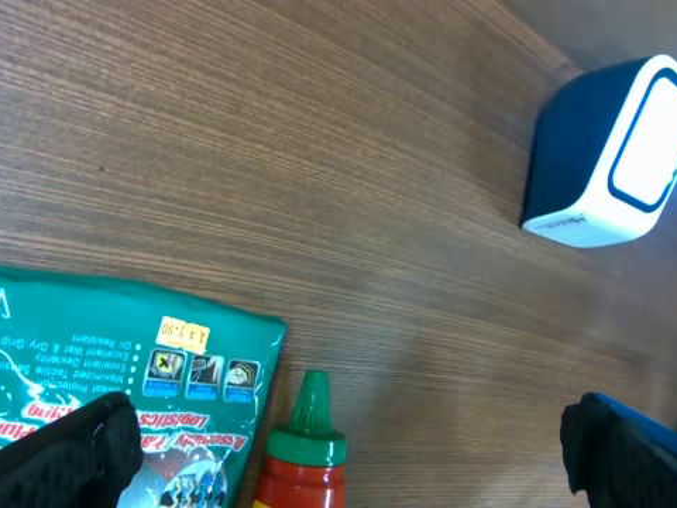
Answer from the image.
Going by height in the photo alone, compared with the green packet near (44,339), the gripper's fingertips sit lower.
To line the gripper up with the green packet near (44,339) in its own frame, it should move 121 mm left and 35 mm down.
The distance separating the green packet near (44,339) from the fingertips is 145 mm.
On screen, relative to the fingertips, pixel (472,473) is lower.
